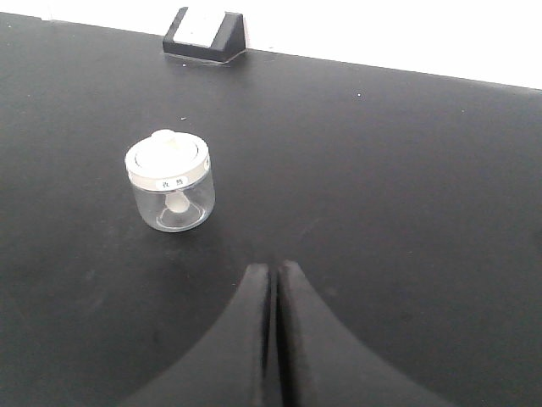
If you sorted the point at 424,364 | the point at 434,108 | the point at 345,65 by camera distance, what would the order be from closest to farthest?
the point at 424,364 → the point at 434,108 → the point at 345,65

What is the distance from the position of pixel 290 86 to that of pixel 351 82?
10.6 cm

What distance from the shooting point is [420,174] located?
51.4 cm

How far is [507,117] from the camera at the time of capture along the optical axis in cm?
61.4

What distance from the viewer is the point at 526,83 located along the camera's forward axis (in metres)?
0.683

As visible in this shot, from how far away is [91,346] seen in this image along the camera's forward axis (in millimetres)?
341

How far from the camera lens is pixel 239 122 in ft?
2.051

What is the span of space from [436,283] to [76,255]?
0.350 m

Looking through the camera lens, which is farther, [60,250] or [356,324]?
[60,250]

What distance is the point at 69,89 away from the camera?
734 mm

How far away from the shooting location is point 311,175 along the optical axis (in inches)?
20.32

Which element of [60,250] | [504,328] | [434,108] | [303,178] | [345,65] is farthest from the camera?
[345,65]

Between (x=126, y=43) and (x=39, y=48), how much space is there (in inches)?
7.31

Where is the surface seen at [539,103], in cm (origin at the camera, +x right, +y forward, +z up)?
(41.2, 64.3, 13.2)

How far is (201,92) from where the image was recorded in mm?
708

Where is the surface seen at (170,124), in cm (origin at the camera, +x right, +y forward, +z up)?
(-15.0, 62.6, 9.7)

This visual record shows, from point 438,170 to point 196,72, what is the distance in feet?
1.554

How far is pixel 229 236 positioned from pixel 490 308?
250 millimetres

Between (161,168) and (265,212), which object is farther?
(265,212)

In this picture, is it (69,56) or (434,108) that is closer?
(434,108)

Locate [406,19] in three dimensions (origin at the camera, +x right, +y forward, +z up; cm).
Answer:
(22.8, 70.5, 28.6)

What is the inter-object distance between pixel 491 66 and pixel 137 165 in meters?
0.600

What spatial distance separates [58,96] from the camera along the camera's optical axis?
2.341ft
